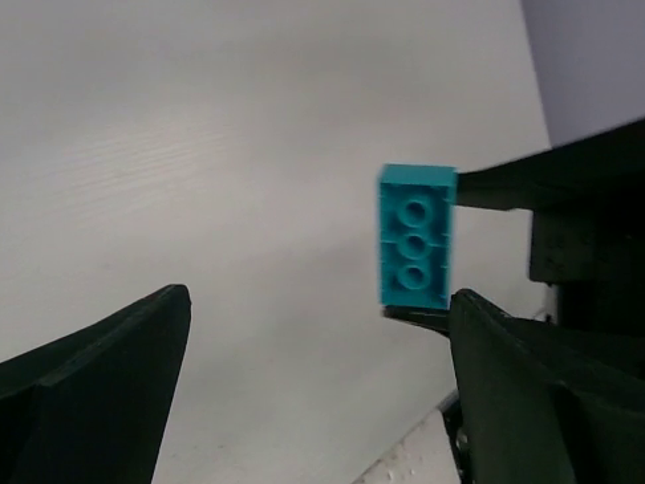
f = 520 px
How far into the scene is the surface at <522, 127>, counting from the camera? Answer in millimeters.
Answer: 651
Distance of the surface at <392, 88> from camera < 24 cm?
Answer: no
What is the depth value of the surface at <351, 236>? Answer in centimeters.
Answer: 46.5
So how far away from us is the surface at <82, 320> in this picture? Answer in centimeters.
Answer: 32.5
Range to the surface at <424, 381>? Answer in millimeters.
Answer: 525
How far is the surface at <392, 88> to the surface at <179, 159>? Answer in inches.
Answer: 9.3
